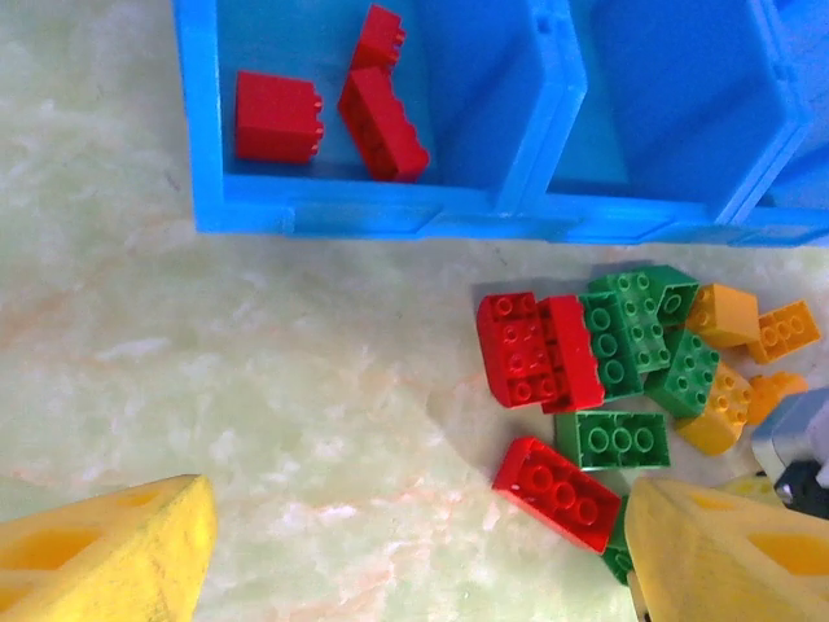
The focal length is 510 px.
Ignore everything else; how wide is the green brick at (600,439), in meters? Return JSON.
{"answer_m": 0.032}
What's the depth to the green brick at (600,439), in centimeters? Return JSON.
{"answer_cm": 28.8}
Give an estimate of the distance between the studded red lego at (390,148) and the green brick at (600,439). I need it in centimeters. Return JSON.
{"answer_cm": 19.9}
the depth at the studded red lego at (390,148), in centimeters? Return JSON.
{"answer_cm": 27.0}
